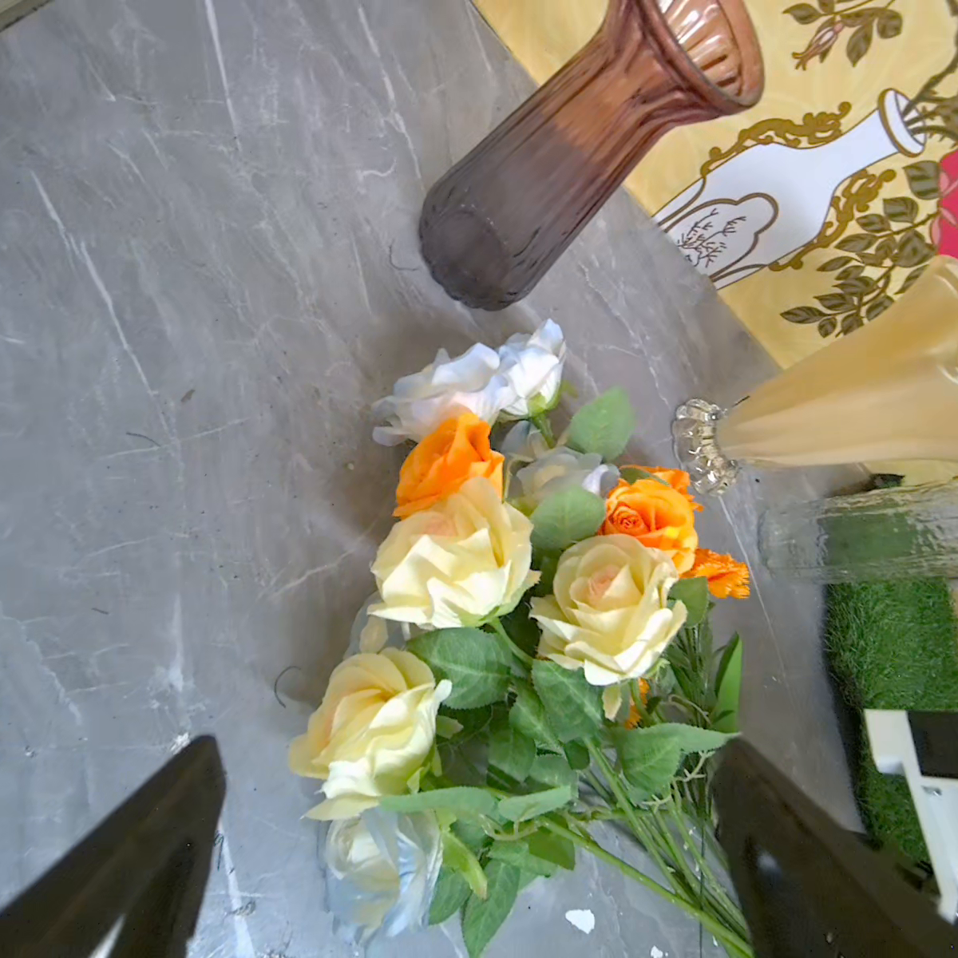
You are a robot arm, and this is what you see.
[request] Shove the orange fabric rose near x=726, y=573 away from the soft cream bloom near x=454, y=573: does it go left or right in this picture?
[reply] right
[request] If someone looked at this image through the back of the sheet, on which side of the orange fabric rose near x=726, y=573 would they see the soft cream bloom, left or right?
[reply] right
